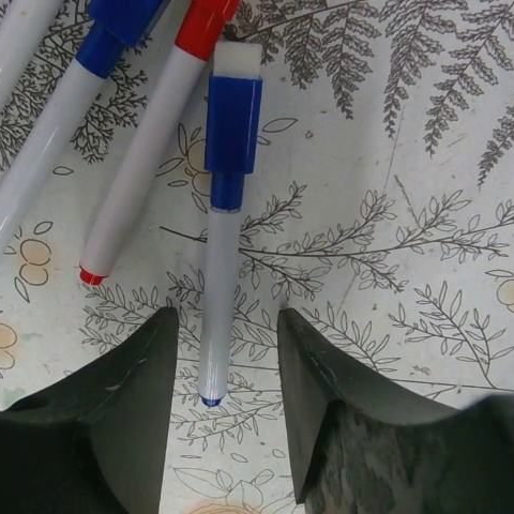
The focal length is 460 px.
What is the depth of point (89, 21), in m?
0.12
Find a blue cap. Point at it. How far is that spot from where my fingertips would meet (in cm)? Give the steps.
Where the fingertips would meet: at (227, 319), depth ≈ 14.9 cm
Blue cap: at (233, 93), depth ≈ 11.1 cm
Ahead = object depth - fingertip depth = 11.1 - 14.9 = -3.8 cm
Right of the fingertips ≈ 0.2 cm
Down from the fingertips ≈ -5.9 cm
Straight-line distance = √(ahead² + right² + down²) = √((-3.8)² + 0.2² + (-5.9)²) = 7.0 cm
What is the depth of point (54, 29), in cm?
11.6
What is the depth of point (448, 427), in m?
0.04
